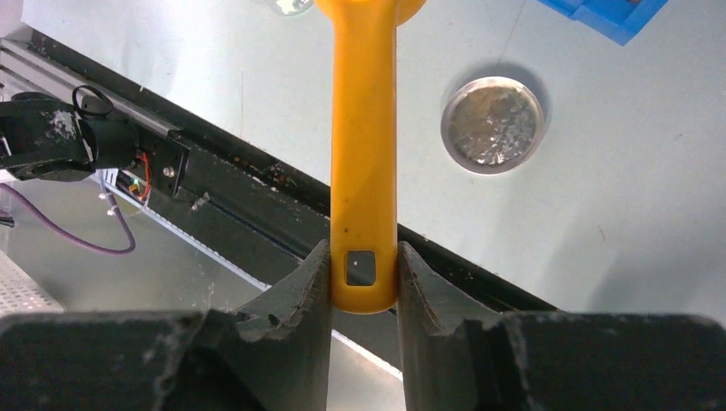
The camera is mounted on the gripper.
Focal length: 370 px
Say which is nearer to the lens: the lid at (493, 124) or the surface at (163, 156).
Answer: the lid at (493, 124)
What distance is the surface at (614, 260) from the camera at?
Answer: around 31.7 cm
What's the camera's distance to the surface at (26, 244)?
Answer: around 64.5 cm
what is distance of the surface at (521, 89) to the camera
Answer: around 31.9 cm
